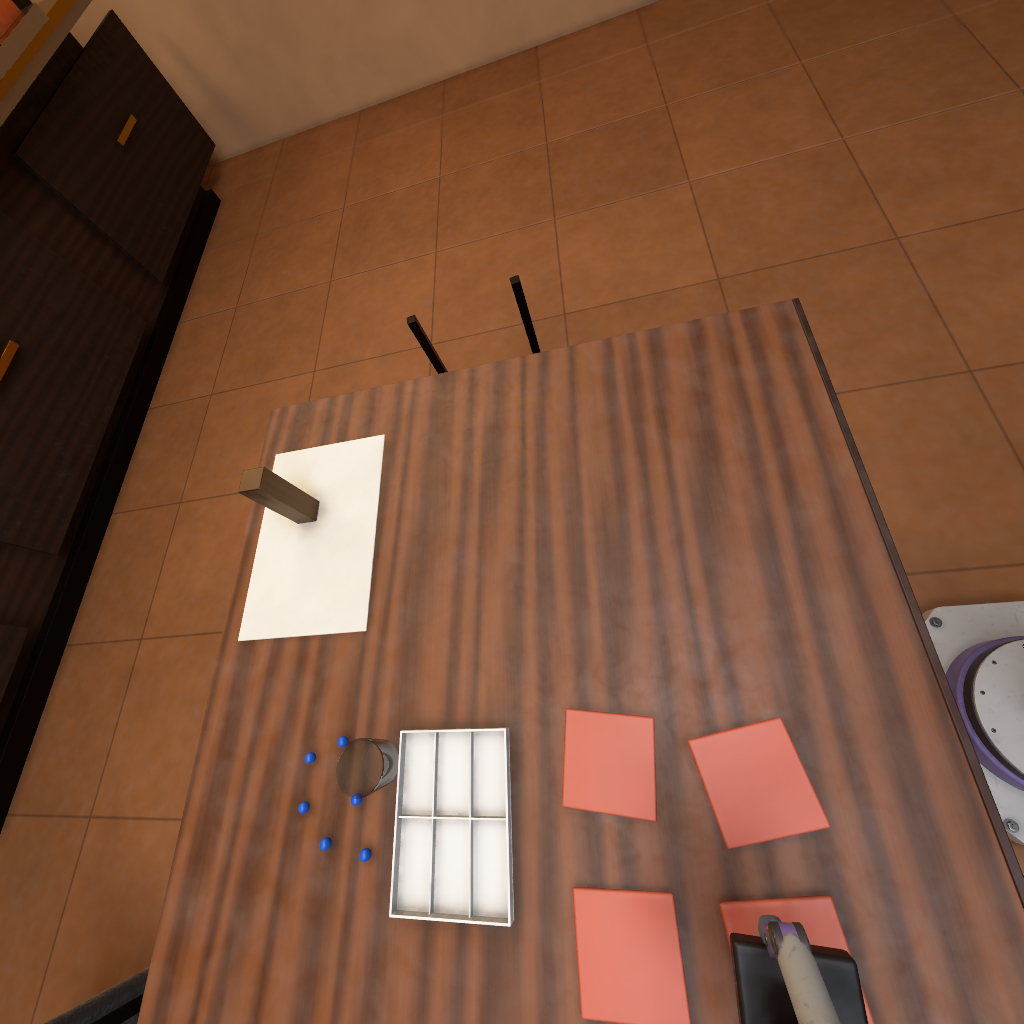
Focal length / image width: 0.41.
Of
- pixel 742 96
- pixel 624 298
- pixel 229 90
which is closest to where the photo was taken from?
pixel 624 298

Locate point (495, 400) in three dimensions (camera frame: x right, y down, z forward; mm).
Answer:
(-30, -200, 810)

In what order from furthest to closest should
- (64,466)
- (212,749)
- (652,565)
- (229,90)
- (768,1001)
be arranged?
1. (229,90)
2. (64,466)
3. (212,749)
4. (652,565)
5. (768,1001)

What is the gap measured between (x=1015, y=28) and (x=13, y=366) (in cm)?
430.6

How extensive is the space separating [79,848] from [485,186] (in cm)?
323.9

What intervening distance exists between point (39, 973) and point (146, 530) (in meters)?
1.502

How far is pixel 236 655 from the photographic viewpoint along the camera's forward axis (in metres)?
0.747

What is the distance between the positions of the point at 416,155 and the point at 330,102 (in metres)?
0.954

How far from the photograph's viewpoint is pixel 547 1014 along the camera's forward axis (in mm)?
480

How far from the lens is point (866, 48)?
6.608ft

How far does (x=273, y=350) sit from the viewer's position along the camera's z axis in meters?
2.284

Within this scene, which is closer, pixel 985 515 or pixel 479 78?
pixel 985 515

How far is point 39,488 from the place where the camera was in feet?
6.110

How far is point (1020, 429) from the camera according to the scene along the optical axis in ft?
4.194

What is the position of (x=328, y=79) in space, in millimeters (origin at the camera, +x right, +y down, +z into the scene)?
(-1166, -2749, 2865)

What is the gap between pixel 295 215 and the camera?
2.724m

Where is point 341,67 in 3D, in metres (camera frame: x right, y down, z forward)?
(-1.064, -2.775, 2.813)

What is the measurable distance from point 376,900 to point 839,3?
3.785 m

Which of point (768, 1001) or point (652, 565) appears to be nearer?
point (768, 1001)

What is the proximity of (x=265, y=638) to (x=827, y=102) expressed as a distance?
2.918 metres

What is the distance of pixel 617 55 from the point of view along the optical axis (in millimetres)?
2492

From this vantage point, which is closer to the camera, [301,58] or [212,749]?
[212,749]

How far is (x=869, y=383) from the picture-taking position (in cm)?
143.9
